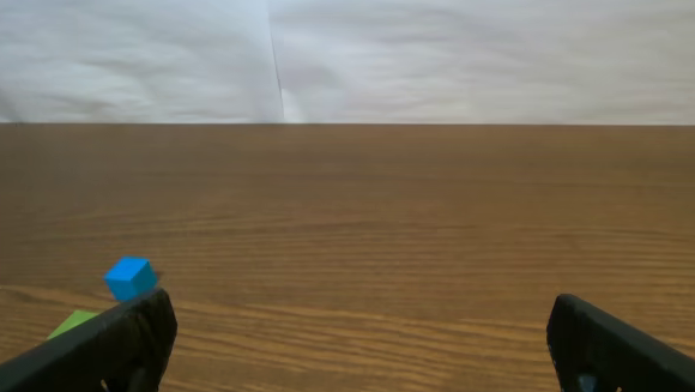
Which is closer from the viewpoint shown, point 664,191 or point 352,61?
point 664,191

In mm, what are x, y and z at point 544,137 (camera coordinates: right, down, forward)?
(284, -85, 554)

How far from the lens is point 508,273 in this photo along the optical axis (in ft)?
1.123

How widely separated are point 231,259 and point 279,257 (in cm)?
4.7

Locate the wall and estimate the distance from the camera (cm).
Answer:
[457,46], 55.0 cm

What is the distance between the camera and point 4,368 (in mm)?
64

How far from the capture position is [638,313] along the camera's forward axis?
296mm

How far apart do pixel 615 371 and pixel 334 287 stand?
285mm

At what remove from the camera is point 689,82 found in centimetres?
52.1

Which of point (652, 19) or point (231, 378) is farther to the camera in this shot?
point (652, 19)

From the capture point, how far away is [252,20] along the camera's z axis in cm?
58.1

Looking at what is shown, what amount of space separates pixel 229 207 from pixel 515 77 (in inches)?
17.15

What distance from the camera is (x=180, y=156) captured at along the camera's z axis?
1.921 ft

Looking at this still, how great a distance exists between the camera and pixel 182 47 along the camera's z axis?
2.044 feet

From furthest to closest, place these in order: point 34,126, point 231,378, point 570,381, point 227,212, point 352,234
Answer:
point 34,126 → point 227,212 → point 352,234 → point 231,378 → point 570,381

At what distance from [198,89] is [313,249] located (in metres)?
0.416

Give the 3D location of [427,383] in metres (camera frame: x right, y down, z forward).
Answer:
(0.054, 0.126, 0.262)

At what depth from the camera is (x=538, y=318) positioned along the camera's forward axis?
30.1 centimetres
